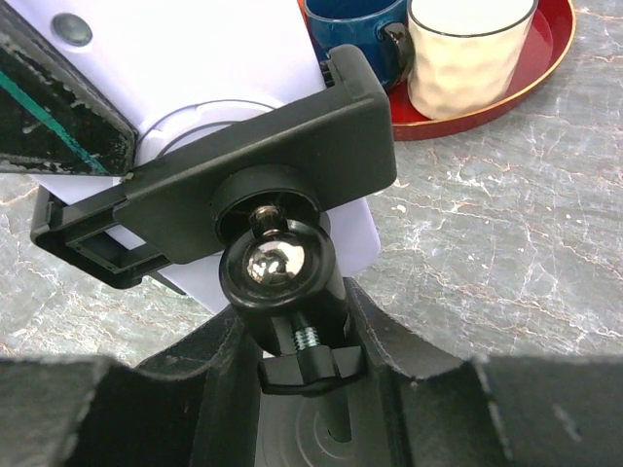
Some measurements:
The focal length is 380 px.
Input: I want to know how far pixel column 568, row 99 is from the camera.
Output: around 32.5 cm
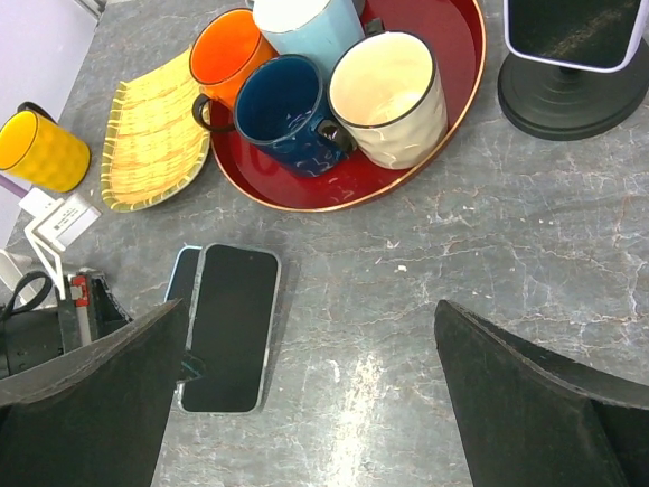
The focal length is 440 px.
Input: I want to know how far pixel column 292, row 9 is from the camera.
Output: around 37.0 cm
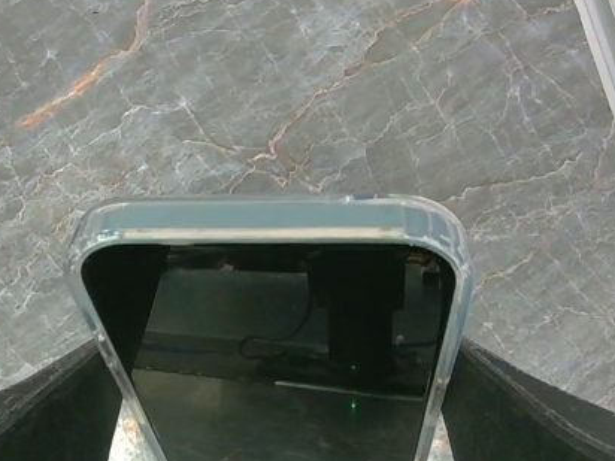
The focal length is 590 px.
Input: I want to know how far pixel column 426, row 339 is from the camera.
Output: around 11.6 cm
